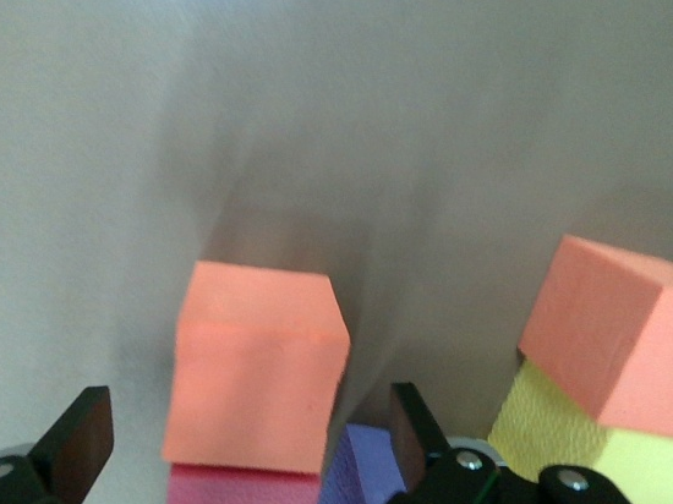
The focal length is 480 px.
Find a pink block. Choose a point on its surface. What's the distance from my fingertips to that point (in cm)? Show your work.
Where the fingertips would meet: at (252, 392), depth ≈ 16.4 cm
Pink block: at (198, 487), depth ≈ 17.5 cm
Forward = object depth − fingertip depth = 17.5 − 16.4 = 1.1 cm
Right of the fingertips ≈ -2.1 cm
Down from the fingertips ≈ 4.0 cm
Distance = √(forward² + right² + down²) = √(1.1² + (-2.1)² + 4.0²) = 4.6 cm
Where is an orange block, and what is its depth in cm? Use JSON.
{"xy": [261, 337], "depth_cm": 15.9}
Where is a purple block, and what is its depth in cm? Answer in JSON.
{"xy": [364, 477], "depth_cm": 21.7}
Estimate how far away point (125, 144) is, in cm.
19.7
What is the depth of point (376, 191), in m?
0.212
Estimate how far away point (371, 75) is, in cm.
19.9
